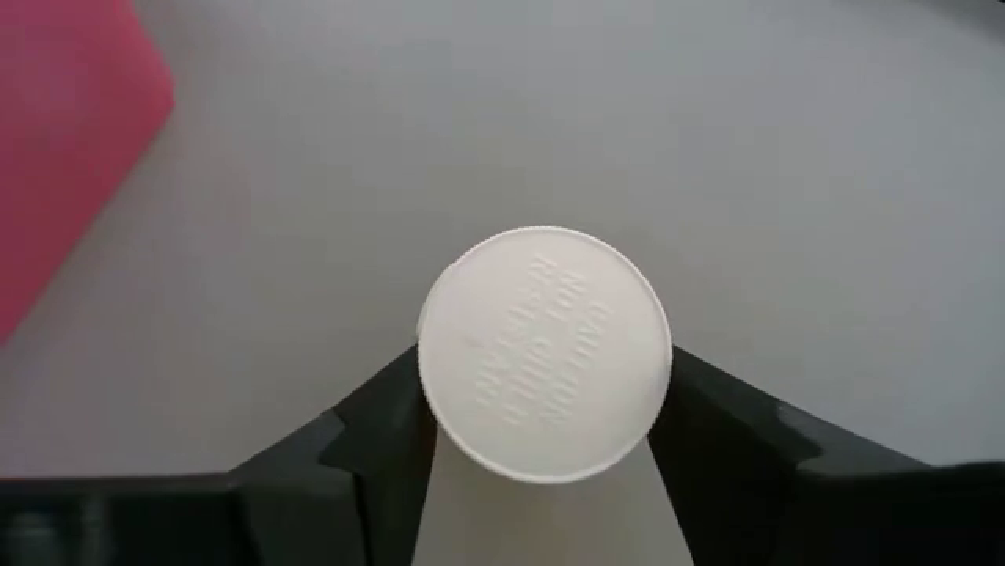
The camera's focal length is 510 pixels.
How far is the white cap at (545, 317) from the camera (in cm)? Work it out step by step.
Physical size ~ 4.6 cm
Endpoints: (545, 228), (545, 483)
Size in the image = 483 - 228 = 255 px
Depth = focal length * physical size / size in the image = 510 * 4.6 / 255 = 9.2 cm
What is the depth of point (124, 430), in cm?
14.7
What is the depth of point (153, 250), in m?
0.162
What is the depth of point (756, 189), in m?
0.174
